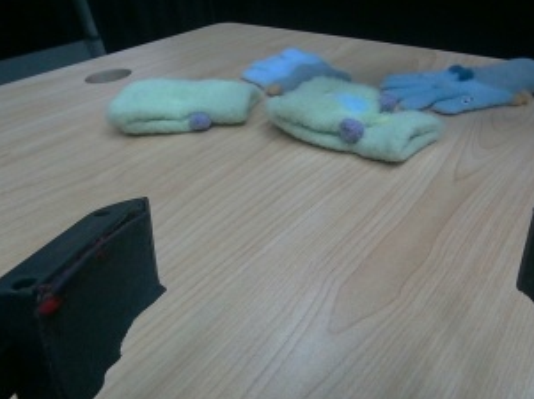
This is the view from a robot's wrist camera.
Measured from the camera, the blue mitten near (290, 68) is 0.374 m away.
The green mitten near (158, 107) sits 0.293 m from the camera.
